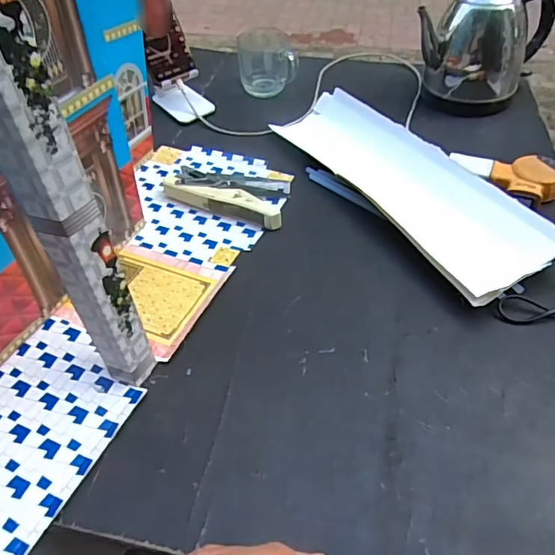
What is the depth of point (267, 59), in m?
0.748
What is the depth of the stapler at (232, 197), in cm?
61.9
